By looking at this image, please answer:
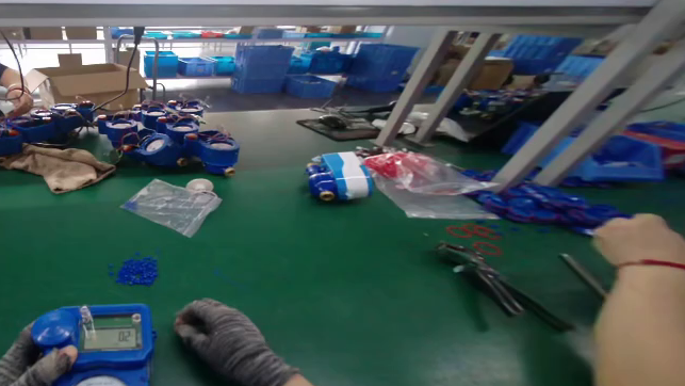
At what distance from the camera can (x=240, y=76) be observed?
166.93 inches

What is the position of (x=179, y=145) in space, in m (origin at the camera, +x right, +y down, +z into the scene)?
(-0.347, -0.151, 0.746)

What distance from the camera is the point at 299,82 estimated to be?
18.478 feet

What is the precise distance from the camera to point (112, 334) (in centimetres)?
26.9

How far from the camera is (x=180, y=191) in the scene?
630 mm

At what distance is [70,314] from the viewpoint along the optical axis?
250mm

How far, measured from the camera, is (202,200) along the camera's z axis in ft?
2.073

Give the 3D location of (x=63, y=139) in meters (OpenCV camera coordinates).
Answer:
(-0.752, -0.209, 0.752)

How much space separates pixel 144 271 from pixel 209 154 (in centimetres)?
41.9

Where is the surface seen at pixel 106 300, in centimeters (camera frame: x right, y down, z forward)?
(-29.4, 20.8, 39.1)

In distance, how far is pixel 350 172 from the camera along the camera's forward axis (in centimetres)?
80.6

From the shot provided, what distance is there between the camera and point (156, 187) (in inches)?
24.47

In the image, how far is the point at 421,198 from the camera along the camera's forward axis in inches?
38.34
